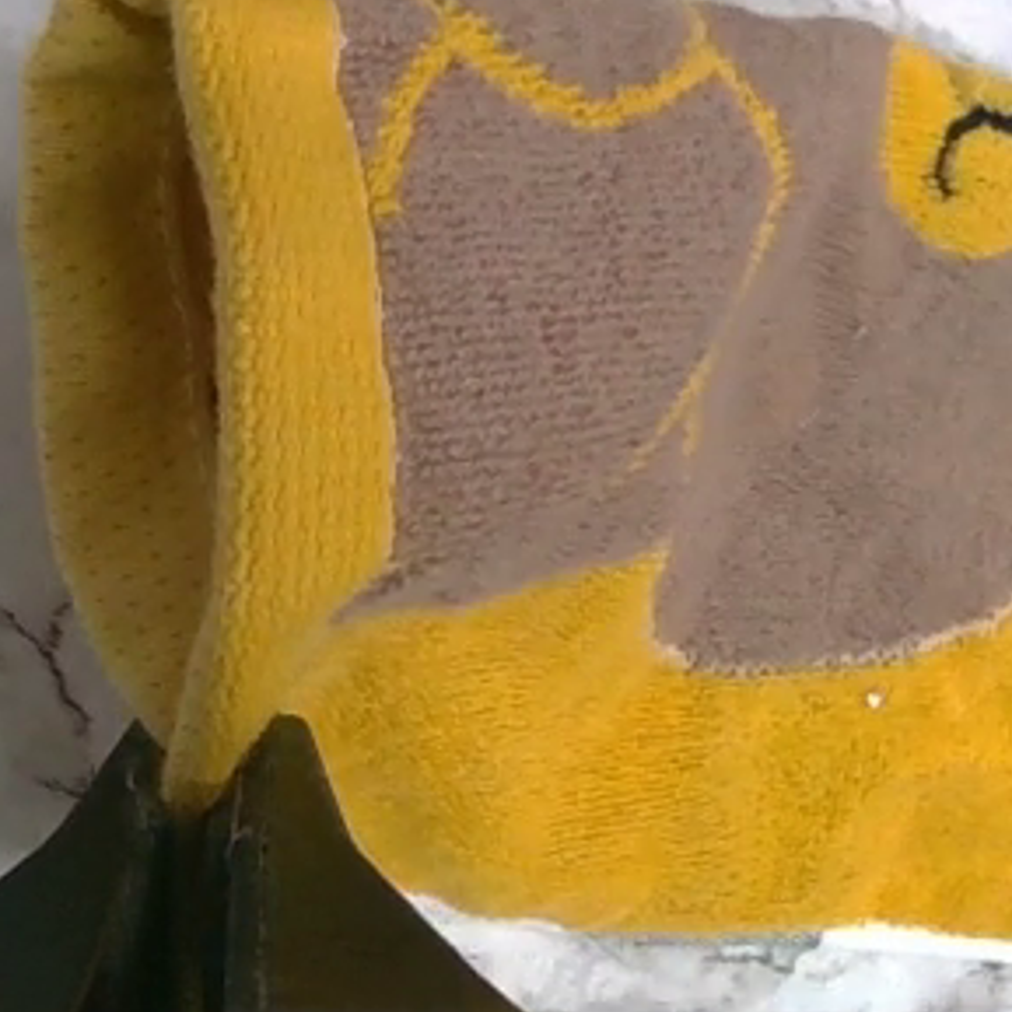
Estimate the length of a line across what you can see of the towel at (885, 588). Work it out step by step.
Physical size: about 13.1 cm
Endpoints: (864, 922), (920, 48)
Size in the image = sqrt((920 - 864)^2 + (922 - 48)^2) = 876 px
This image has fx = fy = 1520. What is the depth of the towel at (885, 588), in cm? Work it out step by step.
Depth = focal length * physical size / size in the image = 1520 * 13.1 / 876 = 22.7 cm
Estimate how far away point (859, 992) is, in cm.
25.7
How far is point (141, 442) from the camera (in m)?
0.15
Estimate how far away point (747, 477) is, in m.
0.20
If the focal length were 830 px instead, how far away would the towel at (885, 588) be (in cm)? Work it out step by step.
Depth = focal length * physical size / size in the image = 830 * 13.1 / 876 = 12.4 cm
